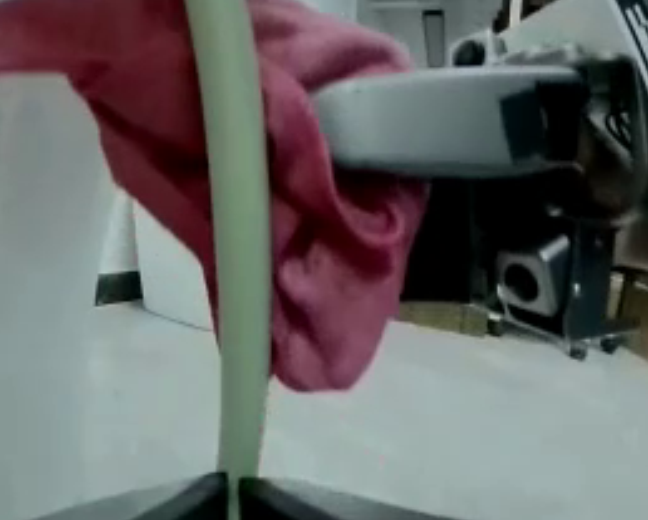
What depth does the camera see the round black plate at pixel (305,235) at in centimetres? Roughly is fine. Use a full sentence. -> I don't see any round black plate in this image.
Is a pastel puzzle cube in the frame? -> no
Tell me if the point at (167,305) is beyond 200cm from the camera. -> no
Now find how far the point at (423,124) is from the cloth at pixel (297,192). Measure in centimetres. Roughly is fine. Use a full sentence. -> The cloth at pixel (297,192) and the point at (423,124) sit about 4cm from each other.
